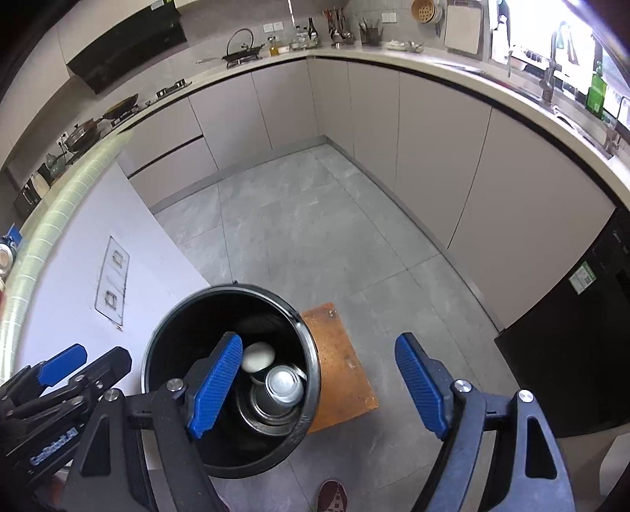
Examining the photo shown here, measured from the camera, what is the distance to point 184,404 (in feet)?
0.21

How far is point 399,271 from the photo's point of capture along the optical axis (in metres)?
1.06

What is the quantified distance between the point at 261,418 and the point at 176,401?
0.36 m

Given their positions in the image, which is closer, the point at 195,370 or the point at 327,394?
the point at 195,370

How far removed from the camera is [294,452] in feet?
2.30

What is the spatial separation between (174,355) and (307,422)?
0.730 ft

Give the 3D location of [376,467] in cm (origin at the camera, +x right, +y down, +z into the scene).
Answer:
(20.9, 69.6, 63.1)

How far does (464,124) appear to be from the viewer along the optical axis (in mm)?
556

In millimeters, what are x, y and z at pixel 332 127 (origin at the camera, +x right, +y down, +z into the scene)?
(104, -1020, 1496)

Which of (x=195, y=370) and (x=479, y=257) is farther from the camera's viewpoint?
(x=479, y=257)

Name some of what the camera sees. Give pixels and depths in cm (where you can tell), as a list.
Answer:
- can (284, 384): 36.0 cm
- white island side panel (79, 275)
- wooden stool (338, 362): 46.8 cm
- shoe (333, 494)
- black appliance (570, 347)

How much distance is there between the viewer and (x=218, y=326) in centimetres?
33.9

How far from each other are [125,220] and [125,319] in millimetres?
267

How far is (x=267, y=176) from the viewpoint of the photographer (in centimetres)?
163.2

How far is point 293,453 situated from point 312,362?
736 mm

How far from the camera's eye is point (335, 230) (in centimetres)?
124.8

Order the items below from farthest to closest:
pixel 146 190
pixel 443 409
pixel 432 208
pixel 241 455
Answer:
pixel 146 190
pixel 432 208
pixel 241 455
pixel 443 409

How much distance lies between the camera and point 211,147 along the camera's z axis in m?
1.46
